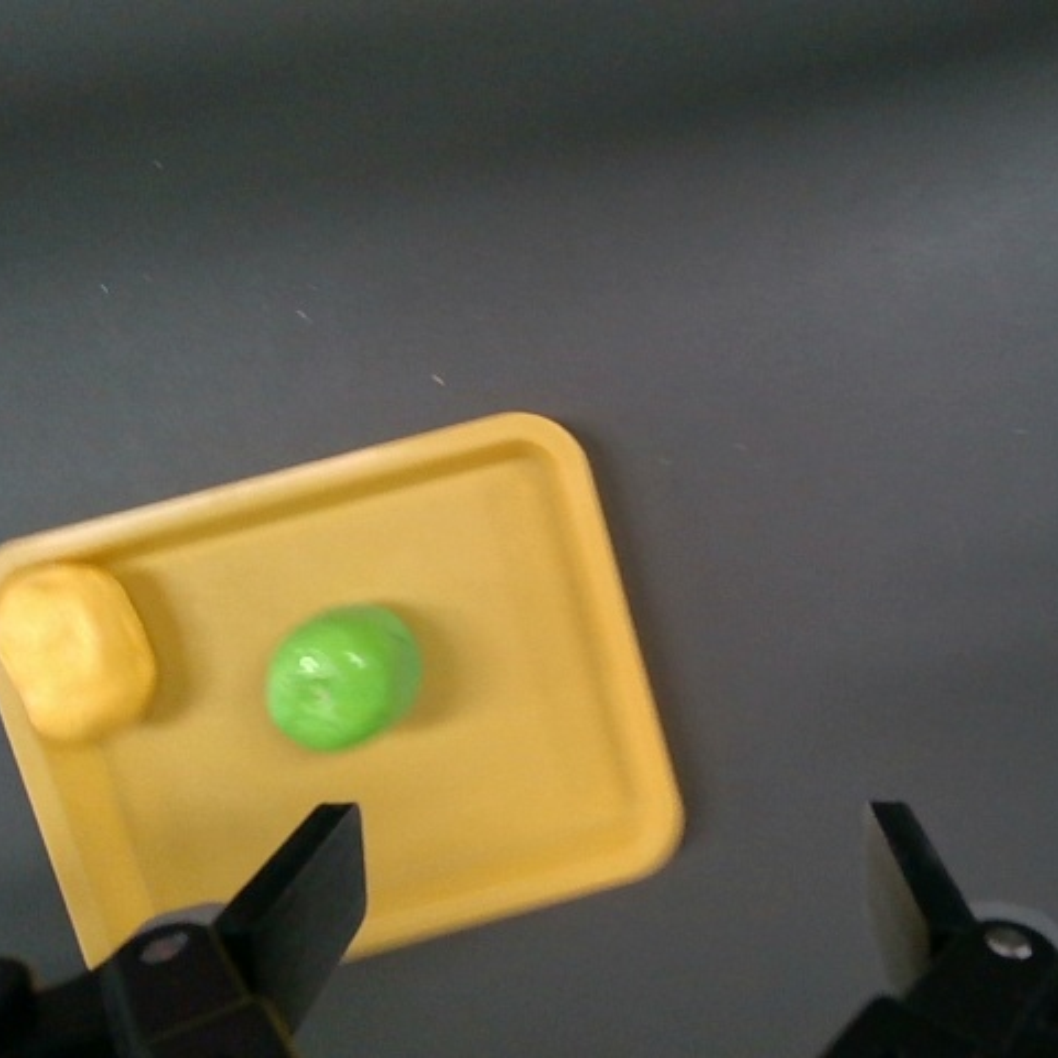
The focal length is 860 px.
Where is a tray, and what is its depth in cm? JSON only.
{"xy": [585, 664], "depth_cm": 49.4}
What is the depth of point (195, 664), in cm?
47.9
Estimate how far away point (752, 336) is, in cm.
48.6
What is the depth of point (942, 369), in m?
0.495
